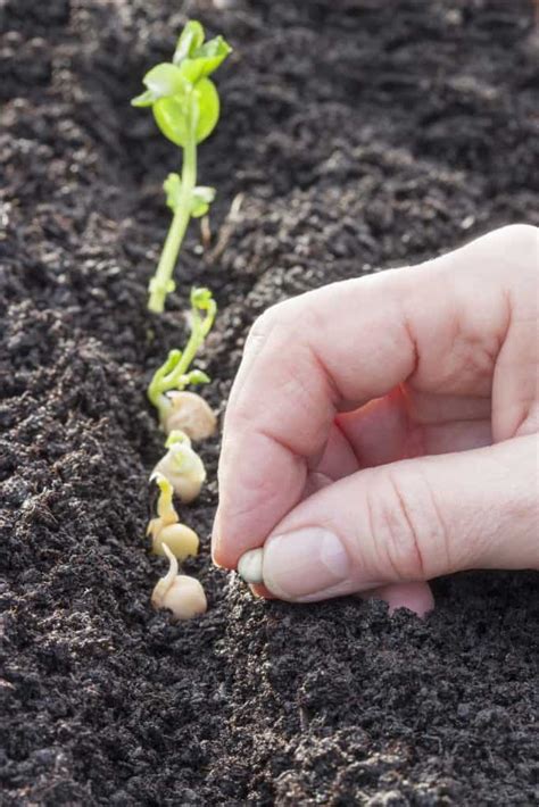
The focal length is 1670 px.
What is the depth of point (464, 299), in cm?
28.3
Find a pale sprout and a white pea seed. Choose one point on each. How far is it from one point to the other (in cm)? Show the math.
Pale sprout: pixel (170, 525), depth ≈ 30.2 cm
White pea seed: pixel (179, 592), depth ≈ 28.9 cm
Difference across the image ≈ 1.1 cm
Depth difference = 30.2 - 28.9 = 1.3 cm
Distance = √(difference across the image² + depth difference²) = √(1.1² + 1.3²) = 1.7 cm
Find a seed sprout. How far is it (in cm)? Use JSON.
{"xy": [183, 129], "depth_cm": 34.6}
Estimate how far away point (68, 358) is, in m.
0.321
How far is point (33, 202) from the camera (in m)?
0.369
